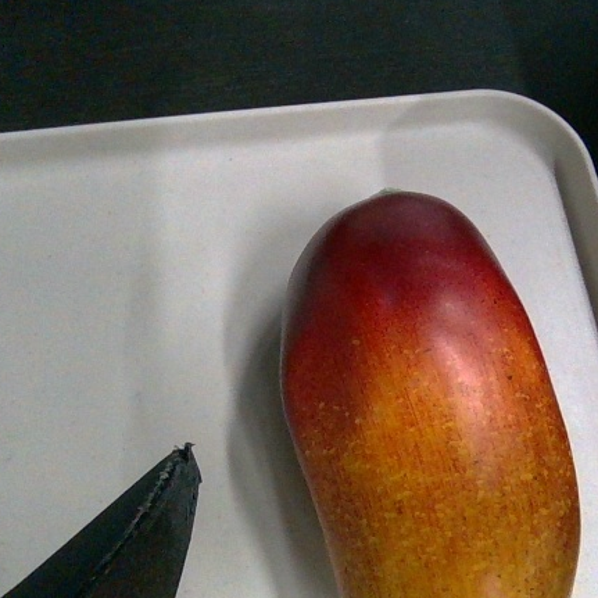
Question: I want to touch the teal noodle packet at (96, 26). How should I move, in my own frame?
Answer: Teal noodle packet not visible.

Question: Locate the mango with one point.
Answer: (426, 428)

